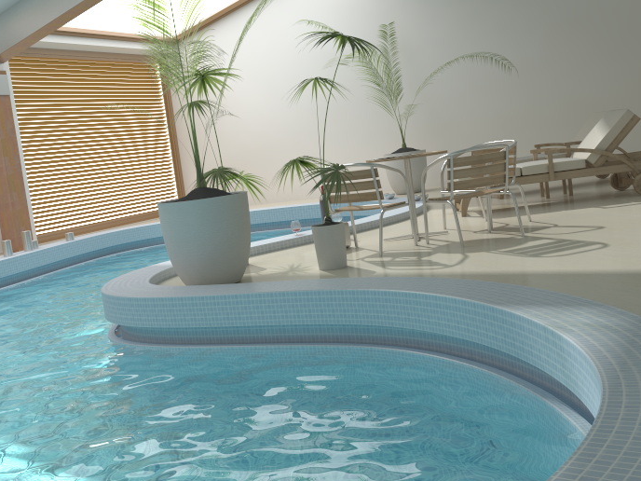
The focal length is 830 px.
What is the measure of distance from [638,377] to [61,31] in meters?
11.8

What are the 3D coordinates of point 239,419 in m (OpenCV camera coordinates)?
(-0.36, 0.79, 3.66)

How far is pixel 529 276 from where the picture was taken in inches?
190

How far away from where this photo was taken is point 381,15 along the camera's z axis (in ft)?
45.2

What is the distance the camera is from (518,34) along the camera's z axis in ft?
42.4

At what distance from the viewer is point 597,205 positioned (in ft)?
26.2

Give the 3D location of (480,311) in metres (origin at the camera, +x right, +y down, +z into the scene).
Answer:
(0.74, 0.33, 3.91)

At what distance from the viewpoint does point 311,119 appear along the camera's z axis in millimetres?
14587

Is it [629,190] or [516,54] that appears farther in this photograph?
[516,54]

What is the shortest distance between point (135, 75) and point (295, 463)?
13.2 meters

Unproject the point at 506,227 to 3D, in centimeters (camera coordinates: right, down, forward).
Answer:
(158, -11, 718)

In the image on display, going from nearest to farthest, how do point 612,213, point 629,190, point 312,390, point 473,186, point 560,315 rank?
point 560,315
point 312,390
point 473,186
point 612,213
point 629,190

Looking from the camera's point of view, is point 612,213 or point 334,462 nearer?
point 334,462

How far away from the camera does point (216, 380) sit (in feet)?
14.3

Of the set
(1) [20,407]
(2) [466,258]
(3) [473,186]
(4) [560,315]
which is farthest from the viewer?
(3) [473,186]

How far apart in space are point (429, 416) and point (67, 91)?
37.9 feet

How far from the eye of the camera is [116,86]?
1475 cm

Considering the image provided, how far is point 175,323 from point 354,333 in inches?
46.9

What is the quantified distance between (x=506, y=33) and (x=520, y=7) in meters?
0.41

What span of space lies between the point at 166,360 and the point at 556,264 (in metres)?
2.43

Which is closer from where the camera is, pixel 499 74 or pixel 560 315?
pixel 560 315

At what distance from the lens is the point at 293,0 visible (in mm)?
14375

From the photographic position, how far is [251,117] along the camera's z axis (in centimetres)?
1509
